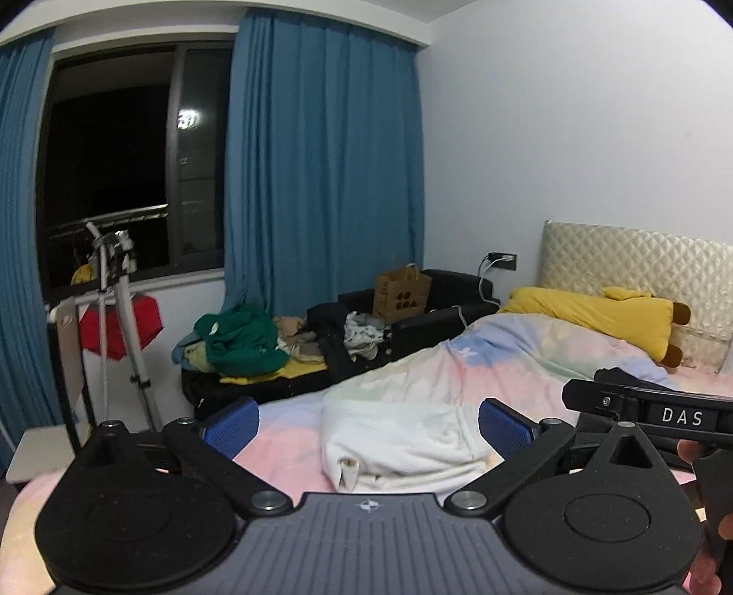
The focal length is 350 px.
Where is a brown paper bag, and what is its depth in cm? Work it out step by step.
Position in the image: (401, 292)
Edges: (373, 302), (430, 284)
Size in pixels = sqrt((430 - 373)^2 + (302 - 284)^2) = 60 px
True size ≈ 39.2 cm
Depth = focal length * true size / size in pixels = 350 * 39.2 / 60 = 228.7 cm
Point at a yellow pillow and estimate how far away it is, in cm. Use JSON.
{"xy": [632, 316], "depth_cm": 103.1}
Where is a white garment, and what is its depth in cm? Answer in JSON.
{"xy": [375, 447], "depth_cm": 62.2}
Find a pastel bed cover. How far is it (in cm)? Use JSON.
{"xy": [520, 360], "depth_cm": 111.1}
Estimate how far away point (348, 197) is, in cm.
213.8
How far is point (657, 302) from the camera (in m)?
0.99
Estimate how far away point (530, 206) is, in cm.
171.3
